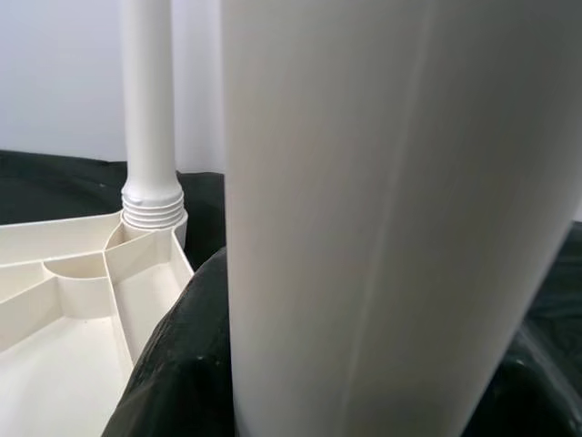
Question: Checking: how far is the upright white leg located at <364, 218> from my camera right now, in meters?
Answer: 0.047 m.

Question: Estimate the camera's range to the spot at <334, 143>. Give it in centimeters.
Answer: 4.5 cm.

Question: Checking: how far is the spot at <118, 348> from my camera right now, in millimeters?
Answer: 278 mm.

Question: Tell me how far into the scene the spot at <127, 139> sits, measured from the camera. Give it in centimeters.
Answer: 35.4 cm.

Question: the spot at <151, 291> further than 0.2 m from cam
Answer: Yes.

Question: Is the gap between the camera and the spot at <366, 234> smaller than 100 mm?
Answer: Yes.

